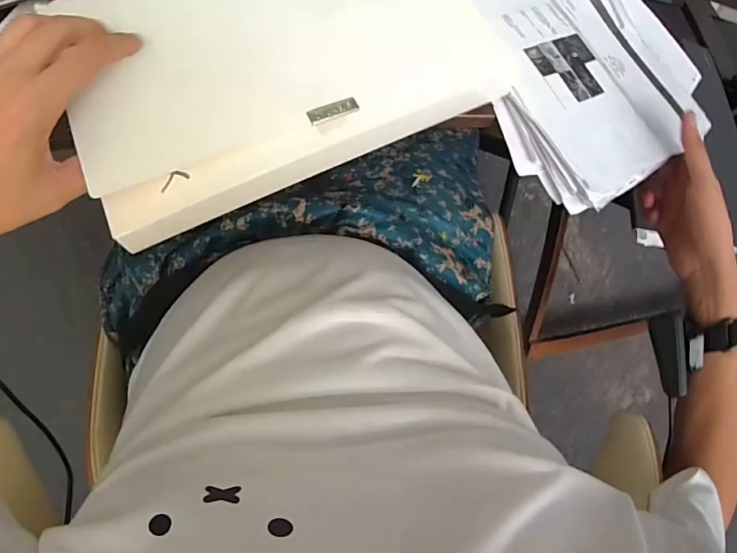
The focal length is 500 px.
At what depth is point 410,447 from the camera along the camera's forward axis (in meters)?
0.26

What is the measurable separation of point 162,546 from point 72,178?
206 mm

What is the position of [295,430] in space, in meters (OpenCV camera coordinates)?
(-0.037, 0.084, 0.264)

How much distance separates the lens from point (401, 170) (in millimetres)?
588

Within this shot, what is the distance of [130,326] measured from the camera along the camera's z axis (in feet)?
1.54

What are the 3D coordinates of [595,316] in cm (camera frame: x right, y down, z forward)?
(60.7, 10.9, 121.2)

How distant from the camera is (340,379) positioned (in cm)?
29.8

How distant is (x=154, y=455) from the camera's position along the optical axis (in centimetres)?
24.5

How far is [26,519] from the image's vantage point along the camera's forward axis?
10.28 inches

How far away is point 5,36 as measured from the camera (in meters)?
0.20

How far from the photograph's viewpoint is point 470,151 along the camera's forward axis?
0.64 meters

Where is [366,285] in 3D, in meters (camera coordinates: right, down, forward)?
(-0.002, 0.006, 0.356)

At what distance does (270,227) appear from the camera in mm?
476

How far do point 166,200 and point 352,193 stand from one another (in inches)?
11.41
